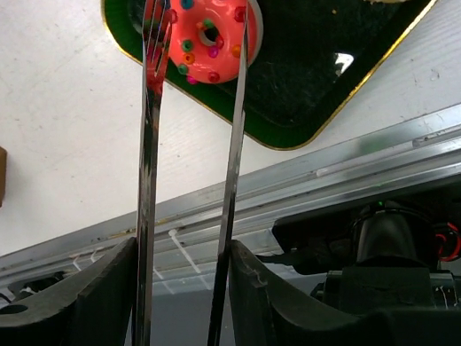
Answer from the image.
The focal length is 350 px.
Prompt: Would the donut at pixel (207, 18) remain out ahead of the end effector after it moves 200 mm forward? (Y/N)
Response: N

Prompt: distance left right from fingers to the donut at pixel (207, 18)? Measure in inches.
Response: right: 0.5 in

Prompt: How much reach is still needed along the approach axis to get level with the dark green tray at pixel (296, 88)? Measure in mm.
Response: 146 mm

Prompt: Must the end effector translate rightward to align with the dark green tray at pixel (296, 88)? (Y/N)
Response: Y

